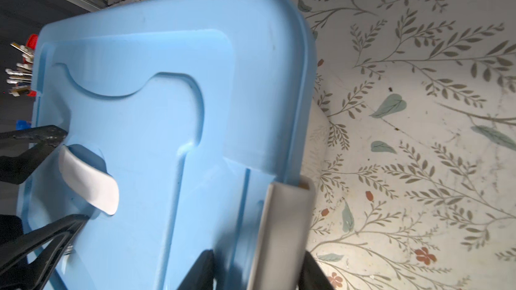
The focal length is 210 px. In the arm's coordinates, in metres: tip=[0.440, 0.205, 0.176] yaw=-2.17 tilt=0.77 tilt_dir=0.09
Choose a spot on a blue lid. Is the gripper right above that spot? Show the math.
Blue lid: pixel (172, 82)
Where the gripper would land: (254, 262)
Gap right in the image ≈ -0.039 m
Gap up in the image ≈ 0.080 m
Image right, in the arm's axes = (cos(yaw), sin(yaw)) = (cos(-2.17), sin(-2.17)) = (-0.564, -0.826)
Image up, in the arm's axes = (-sin(yaw), cos(yaw)) = (0.826, -0.564)
Move = gap right * image right + gap up * image up = -0.039 * (-0.564, -0.826) + 0.080 * (0.826, -0.564) = (0.088, -0.013) m
New position = tip + move = (0.440, 0.205) + (0.088, -0.013) = (0.528, 0.192) m
Length of the move = sqrt(0.088^2 + (-0.013)^2) = 0.089 m
Lined up (within 0.02 m)? 0.089 >= 0.02, so no
